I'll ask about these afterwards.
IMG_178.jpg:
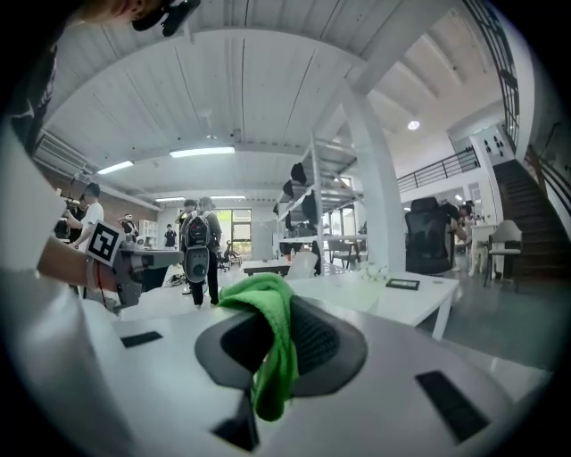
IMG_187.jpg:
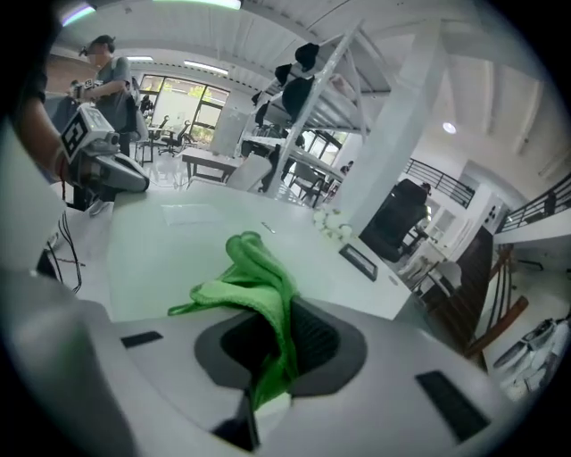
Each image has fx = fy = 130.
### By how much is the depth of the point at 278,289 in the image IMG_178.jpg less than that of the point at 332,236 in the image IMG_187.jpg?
15.9 inches

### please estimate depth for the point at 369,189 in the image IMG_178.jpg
39.6 inches

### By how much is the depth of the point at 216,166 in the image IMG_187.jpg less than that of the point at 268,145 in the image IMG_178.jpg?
42.7 inches

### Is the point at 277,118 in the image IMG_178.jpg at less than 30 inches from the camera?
no

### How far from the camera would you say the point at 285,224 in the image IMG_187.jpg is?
17.3 inches

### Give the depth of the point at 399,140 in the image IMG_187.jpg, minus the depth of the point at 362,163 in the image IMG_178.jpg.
-20.7 inches

